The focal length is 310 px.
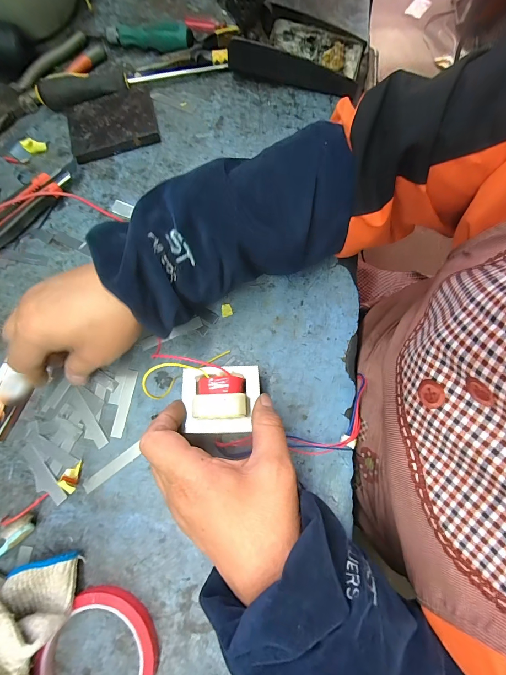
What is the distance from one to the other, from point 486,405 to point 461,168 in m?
0.160

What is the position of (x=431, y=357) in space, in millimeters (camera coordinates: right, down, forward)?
(106, 12, 186)

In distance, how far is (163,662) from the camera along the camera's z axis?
260 mm

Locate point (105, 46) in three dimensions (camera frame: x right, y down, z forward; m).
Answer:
(-0.205, -0.403, 0.435)

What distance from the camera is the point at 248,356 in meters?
0.319

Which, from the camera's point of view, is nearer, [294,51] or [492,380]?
[492,380]

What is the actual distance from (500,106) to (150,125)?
1.143 ft

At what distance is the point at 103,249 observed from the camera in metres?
0.231

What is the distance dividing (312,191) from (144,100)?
11.27 inches

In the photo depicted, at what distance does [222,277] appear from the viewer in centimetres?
25.6

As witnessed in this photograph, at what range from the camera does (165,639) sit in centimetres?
26.4

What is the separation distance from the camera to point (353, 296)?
0.328m

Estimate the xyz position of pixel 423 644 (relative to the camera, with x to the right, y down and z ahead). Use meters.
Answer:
(0.112, 0.201, 0.206)

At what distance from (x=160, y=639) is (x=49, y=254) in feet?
1.285

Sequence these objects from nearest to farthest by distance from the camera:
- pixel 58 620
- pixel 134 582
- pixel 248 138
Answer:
pixel 58 620
pixel 134 582
pixel 248 138

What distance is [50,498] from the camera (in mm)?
292

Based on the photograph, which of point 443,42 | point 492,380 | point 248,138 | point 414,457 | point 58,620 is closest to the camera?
point 492,380

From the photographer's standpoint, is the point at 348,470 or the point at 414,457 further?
the point at 348,470

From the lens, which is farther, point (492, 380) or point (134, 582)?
point (134, 582)

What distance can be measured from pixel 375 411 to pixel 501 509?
0.154 metres

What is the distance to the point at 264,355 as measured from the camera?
31.9 cm

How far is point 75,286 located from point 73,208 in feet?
0.622

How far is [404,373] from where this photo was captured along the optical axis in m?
0.211
